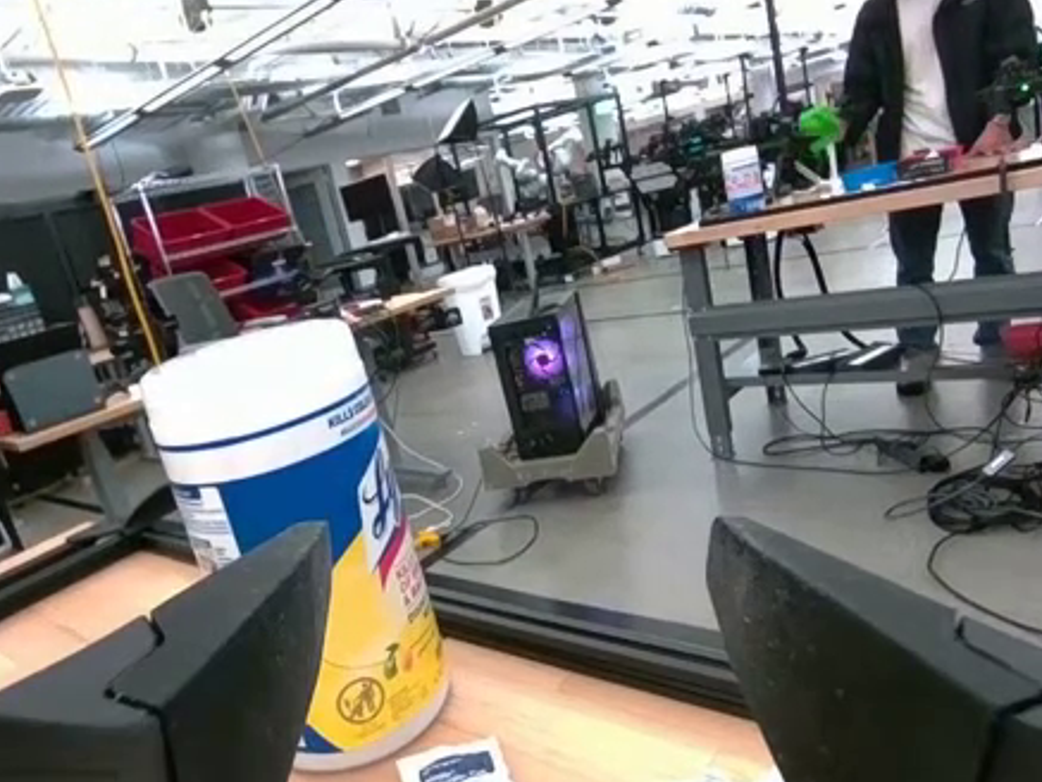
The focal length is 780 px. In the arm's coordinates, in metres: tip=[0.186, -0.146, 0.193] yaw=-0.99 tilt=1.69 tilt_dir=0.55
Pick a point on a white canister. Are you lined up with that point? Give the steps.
White canister: pixel (354, 616)
Going straight down, the gripper lands: below the picture
Gap right in the picture ≈ -0.085 m
Gap up in the picture ≈ 0.238 m
Picture right, in the arm's axes = (cos(yaw), sin(yaw)) = (cos(-0.99), sin(-0.99)) = (0.549, -0.836)
Picture up, in the arm's axes = (-sin(yaw), cos(yaw)) = (0.836, 0.549)
Move = gap right × picture right + gap up × picture up = -0.085 × (0.549, -0.836) + 0.238 × (0.836, 0.549) = (0.152, 0.202) m
Goal = tip + move = (0.186, -0.146) + (0.152, 0.202) = (0.338, 0.056) m
Length of the move = √(0.152² + 0.202²) = 0.253 m
Lined up (within 0.02 m)? 0.253 ≥ 0.02, so no
